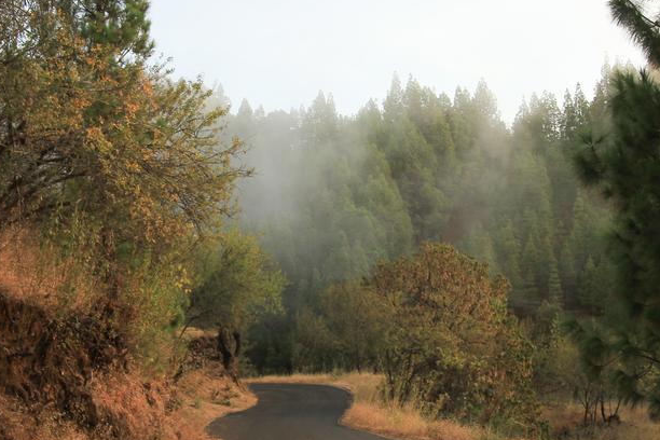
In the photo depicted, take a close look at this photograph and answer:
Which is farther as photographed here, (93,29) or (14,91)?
(93,29)

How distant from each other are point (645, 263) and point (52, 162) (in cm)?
876

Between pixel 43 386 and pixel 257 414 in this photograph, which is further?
pixel 257 414

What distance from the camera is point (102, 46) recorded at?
13065 mm

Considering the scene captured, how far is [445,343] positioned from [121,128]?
21.8m

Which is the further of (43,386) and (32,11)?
(43,386)

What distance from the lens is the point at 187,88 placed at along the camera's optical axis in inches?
570

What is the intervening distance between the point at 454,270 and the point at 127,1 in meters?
18.2

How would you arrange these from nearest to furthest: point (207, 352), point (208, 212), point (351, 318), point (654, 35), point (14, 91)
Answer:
point (14, 91) < point (654, 35) < point (208, 212) < point (207, 352) < point (351, 318)

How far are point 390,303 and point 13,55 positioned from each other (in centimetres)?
2429

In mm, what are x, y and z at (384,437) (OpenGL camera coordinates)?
(1586, -6378, -24072)

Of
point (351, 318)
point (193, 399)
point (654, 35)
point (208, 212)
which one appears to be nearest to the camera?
point (654, 35)

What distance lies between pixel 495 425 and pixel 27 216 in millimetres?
20444

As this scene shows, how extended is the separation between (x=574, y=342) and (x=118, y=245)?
854 cm

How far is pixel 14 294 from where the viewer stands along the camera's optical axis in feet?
41.2

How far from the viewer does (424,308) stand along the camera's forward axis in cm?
3243

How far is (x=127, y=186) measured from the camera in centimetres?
1246

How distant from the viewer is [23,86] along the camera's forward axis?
381 inches

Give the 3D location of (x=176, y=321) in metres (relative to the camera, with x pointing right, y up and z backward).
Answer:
(-3.95, -2.62, -20.88)

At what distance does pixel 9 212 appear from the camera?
13.5 metres

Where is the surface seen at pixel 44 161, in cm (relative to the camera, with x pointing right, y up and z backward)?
(-437, 90, -1239)

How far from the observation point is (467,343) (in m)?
31.5

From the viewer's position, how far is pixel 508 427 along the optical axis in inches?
1145
